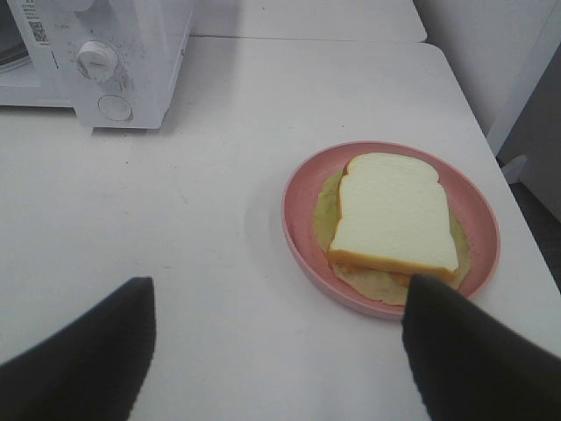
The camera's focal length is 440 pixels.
Query: In which direction and by how much should the end effector translate sideways to align with the pink plate at column 302, row 189? Roughly is fine.
Result: 3 cm right
Query: From the fingertips, how far forward (along the gripper axis) is the pink plate at column 302, row 189? Roughly is fine.
Result: ~33 cm
